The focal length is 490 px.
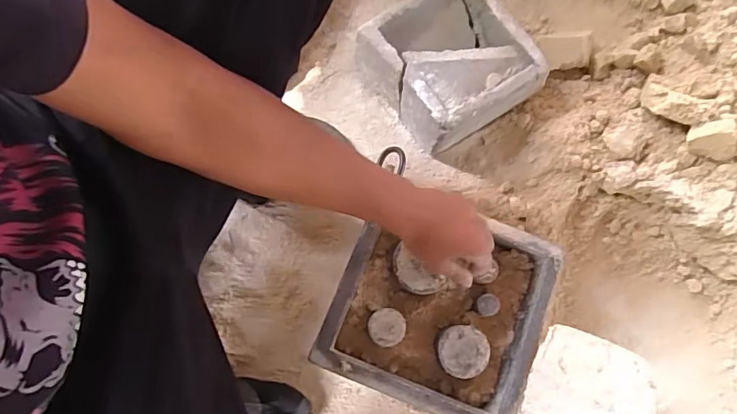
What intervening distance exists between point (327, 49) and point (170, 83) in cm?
53.0

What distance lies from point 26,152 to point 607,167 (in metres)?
0.68

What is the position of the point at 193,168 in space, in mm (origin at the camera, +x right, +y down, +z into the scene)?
(-121, -27, 343)

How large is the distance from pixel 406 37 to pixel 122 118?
1.653 ft

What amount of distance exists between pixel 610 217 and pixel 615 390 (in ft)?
1.04

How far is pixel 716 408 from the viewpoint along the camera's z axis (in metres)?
0.66

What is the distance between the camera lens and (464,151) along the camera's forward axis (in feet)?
2.43

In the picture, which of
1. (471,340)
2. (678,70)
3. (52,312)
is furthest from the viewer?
(678,70)

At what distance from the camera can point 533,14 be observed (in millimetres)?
798

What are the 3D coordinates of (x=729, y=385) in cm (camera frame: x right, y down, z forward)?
(51.0, 25.2, 66.5)

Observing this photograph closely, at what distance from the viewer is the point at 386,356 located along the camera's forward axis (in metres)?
0.59

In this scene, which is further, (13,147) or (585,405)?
(585,405)

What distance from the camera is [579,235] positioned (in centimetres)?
70.7

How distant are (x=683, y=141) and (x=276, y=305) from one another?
61.9 cm

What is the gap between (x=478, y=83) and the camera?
2.276 ft

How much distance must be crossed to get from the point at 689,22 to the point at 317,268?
69.7cm

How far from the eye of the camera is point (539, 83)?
69.6 centimetres

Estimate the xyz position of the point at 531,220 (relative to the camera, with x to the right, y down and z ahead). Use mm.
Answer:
(233, 19, 682)

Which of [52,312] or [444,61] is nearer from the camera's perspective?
[52,312]

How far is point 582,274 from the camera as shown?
69.9cm

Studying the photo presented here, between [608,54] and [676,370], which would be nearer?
[676,370]

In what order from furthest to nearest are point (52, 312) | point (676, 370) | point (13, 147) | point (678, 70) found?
point (678, 70) > point (676, 370) > point (13, 147) > point (52, 312)

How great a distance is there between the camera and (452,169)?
28.97 inches
